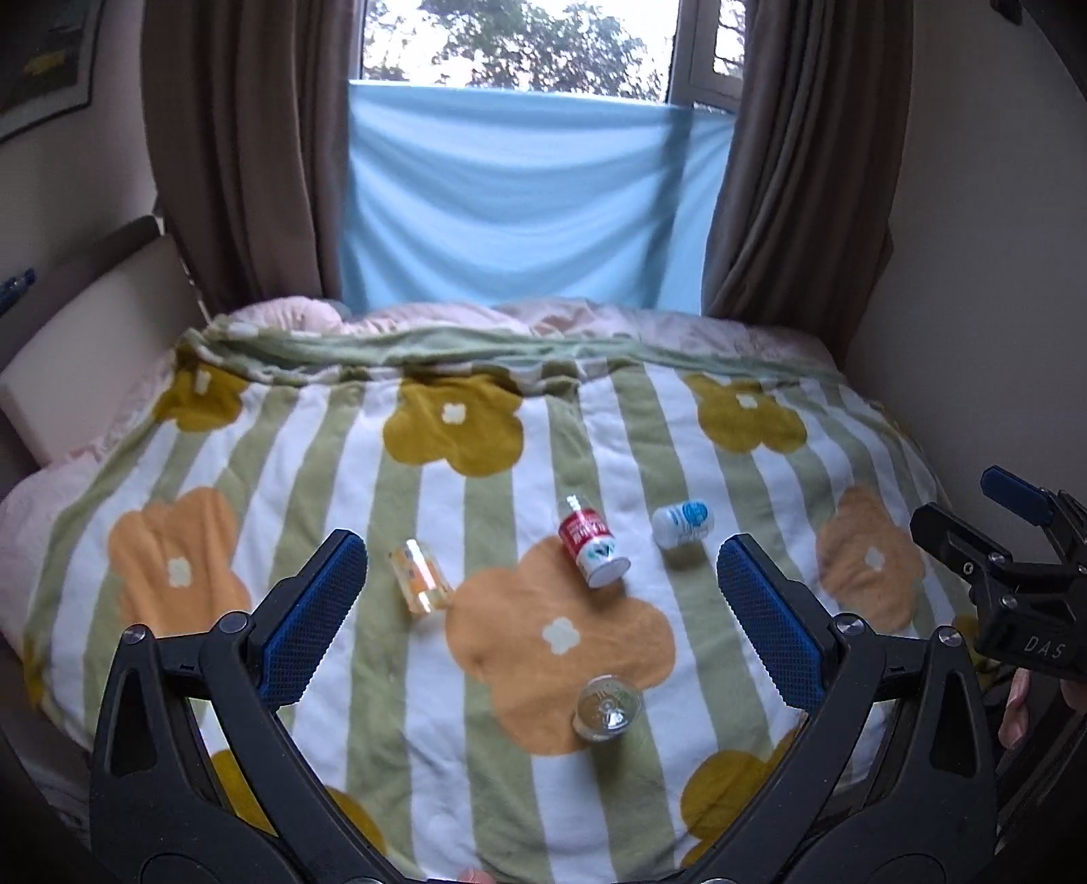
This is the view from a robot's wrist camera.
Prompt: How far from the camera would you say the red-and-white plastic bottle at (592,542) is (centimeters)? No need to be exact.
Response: Estimated at 51cm.

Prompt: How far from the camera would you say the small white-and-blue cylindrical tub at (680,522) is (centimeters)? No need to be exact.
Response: Estimated at 54cm.

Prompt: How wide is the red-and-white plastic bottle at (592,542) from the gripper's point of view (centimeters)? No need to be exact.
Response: Around 6cm across.

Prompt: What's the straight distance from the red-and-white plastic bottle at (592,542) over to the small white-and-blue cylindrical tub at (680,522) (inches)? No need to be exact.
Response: I get 5in.

